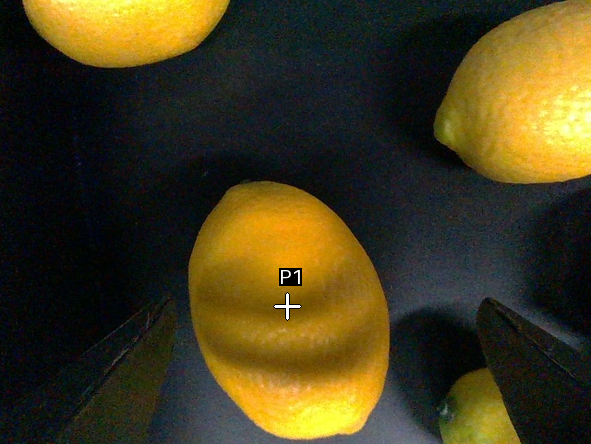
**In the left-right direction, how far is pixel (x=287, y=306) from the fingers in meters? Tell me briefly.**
Roughly 0.010 m to the left for pixel (x=287, y=306).

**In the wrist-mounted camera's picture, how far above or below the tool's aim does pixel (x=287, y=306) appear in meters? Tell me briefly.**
It's 0.001 m up.

